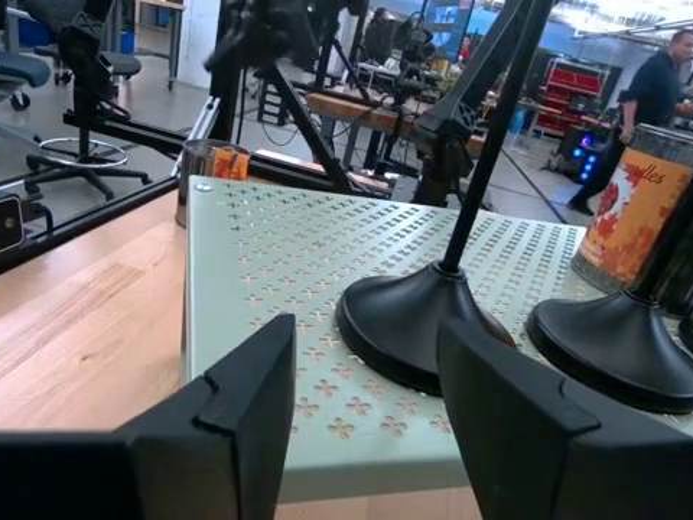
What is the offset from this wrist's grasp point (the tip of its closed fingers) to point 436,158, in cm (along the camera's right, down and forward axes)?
(12.7, -17.1, 59.6)

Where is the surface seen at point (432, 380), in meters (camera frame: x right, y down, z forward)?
(0.030, 0.042, 0.164)

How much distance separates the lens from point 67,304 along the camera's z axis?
370mm

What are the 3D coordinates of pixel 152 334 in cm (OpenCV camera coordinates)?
(-15.3, 5.8, 36.1)

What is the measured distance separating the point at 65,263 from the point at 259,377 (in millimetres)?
427

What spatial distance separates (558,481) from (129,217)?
0.553 m

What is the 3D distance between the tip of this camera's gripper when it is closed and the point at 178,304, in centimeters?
33.5

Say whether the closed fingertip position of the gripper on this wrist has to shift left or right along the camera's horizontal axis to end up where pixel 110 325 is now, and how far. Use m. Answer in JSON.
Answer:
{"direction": "left", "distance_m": 0.192}

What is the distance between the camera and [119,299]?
0.392m

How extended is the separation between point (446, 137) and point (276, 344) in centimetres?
64.7

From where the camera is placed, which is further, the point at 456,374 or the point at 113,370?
the point at 113,370

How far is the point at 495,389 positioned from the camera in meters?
0.077

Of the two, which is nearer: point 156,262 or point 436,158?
point 156,262

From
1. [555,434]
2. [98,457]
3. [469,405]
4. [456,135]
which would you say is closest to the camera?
[98,457]

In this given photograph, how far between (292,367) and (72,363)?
0.284m

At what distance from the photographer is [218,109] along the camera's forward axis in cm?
74.4

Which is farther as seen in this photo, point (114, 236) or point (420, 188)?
point (420, 188)

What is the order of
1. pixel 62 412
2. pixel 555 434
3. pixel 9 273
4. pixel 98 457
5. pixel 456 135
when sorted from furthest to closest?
1. pixel 456 135
2. pixel 9 273
3. pixel 62 412
4. pixel 555 434
5. pixel 98 457

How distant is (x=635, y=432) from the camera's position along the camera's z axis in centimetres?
5.9

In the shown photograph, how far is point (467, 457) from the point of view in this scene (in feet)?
0.294

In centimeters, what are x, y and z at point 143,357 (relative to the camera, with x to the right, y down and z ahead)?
(-14.8, 7.1, 33.5)

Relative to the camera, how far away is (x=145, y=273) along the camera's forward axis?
436 millimetres

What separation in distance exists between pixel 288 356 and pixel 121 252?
0.429 metres

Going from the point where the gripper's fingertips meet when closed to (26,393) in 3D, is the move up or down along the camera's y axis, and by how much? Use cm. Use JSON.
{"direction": "down", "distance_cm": 6.4}

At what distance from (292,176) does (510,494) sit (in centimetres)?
72.0

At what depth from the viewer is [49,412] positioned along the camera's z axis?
0.274 meters

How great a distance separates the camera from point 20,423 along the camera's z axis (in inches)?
10.30
